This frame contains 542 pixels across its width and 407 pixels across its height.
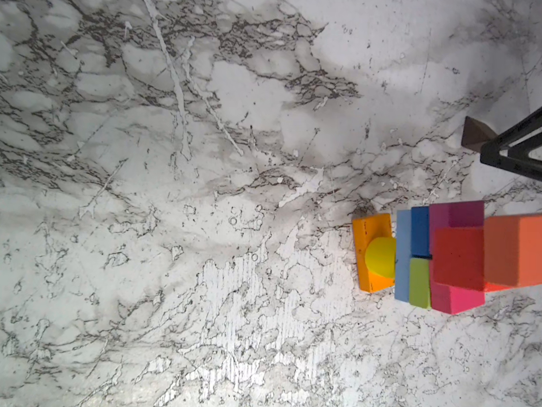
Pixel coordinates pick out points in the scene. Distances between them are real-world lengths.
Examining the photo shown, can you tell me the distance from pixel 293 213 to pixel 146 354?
145 mm

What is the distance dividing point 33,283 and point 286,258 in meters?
0.173

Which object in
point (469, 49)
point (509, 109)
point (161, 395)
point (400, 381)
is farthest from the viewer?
point (509, 109)

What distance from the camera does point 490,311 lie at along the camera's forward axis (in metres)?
0.354

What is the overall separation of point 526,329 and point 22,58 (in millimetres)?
517

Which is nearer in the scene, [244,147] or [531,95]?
[244,147]

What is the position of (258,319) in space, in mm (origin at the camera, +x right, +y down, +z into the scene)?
(-10, 85, 243)

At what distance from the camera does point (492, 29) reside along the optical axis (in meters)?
0.357

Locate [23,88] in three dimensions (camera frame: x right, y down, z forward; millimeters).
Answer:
(-145, -62, 185)

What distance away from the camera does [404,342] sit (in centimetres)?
30.4

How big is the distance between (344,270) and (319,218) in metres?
0.048

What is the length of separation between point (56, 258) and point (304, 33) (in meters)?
0.232

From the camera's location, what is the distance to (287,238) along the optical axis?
0.256 metres

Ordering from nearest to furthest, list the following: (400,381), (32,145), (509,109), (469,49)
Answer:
(32,145)
(400,381)
(469,49)
(509,109)

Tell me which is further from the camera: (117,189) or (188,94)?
(188,94)

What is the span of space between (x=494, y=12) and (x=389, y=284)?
0.893 ft

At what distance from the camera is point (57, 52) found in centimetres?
19.4

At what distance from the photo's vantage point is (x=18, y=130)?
183 mm

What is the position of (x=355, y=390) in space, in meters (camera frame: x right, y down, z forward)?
(0.074, 0.155, 0.280)

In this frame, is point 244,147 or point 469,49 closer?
point 244,147

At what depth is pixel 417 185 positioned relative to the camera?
1.030 feet

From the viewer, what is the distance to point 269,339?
247mm

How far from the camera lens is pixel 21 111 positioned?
0.184 m
